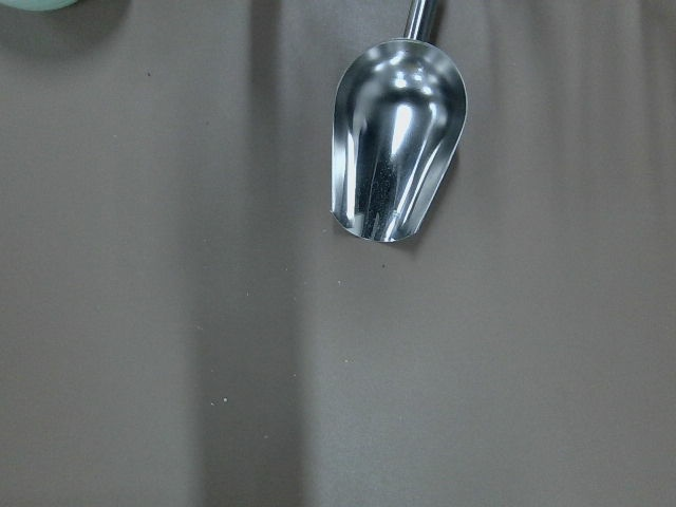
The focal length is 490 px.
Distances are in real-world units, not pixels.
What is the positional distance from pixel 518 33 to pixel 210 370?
37.0 centimetres

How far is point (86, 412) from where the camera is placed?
15.66 inches

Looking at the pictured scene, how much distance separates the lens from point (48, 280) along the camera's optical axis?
1.325 feet

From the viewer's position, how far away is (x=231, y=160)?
0.402 m

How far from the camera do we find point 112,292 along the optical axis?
1.316 feet

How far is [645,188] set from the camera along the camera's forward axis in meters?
0.387

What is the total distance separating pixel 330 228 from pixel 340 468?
0.191m

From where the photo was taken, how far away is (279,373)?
39.3 centimetres

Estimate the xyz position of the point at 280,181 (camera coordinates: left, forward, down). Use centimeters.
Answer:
(4.8, 39.9, -5.8)

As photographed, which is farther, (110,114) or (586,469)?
(110,114)

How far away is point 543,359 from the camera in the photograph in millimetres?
385

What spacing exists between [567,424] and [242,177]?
12.77 inches

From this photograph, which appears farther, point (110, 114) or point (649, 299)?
point (110, 114)

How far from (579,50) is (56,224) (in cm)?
45.1

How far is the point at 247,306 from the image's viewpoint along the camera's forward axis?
0.396 m

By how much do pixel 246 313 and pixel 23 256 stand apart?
0.193 meters

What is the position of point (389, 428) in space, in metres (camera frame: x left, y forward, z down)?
(-0.040, 0.387, 0.140)

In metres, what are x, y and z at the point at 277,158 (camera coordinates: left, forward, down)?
(0.051, 0.400, -0.076)

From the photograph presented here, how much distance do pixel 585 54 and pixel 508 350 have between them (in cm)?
24.6

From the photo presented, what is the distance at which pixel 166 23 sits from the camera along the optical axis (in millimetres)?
409
